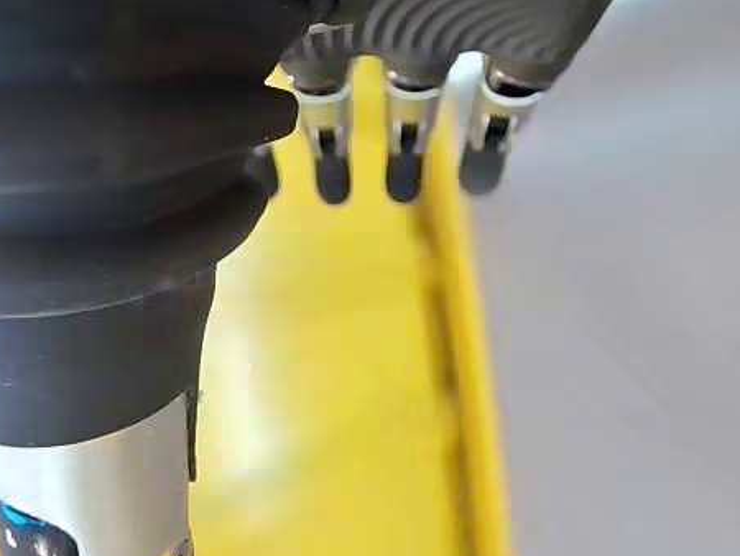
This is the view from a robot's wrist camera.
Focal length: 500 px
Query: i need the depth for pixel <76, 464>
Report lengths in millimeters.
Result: 67 mm
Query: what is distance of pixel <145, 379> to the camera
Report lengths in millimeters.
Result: 67 mm
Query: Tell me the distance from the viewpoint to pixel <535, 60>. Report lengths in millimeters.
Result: 105 mm
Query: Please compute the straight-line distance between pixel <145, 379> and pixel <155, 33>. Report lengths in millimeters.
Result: 45 mm
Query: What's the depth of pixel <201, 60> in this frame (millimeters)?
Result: 50 mm
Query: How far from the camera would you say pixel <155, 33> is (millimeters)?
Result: 44 mm
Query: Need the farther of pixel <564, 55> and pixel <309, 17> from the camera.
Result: pixel <564, 55>
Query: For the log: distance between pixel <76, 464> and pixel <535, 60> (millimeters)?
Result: 110 mm
